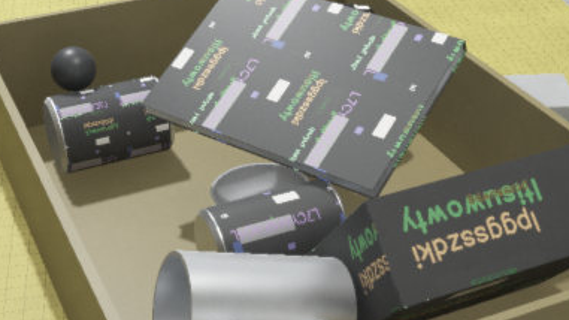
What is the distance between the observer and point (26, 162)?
2.819ft

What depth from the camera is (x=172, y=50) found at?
3.740 feet

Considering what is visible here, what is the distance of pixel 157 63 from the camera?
1.14 meters

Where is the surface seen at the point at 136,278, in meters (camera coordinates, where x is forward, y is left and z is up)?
(0.885, 0.121, -0.097)

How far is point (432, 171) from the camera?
1017 millimetres

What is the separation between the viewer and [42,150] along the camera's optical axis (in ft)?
3.52

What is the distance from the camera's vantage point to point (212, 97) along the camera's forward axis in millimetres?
929

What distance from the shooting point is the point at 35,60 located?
1.08m

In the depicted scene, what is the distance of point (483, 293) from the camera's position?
761 millimetres

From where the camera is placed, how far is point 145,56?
1.13 m

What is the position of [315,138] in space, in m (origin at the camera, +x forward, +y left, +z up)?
(0.876, -0.026, 0.018)

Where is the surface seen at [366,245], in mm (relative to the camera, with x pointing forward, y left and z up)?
(688, -53, -55)
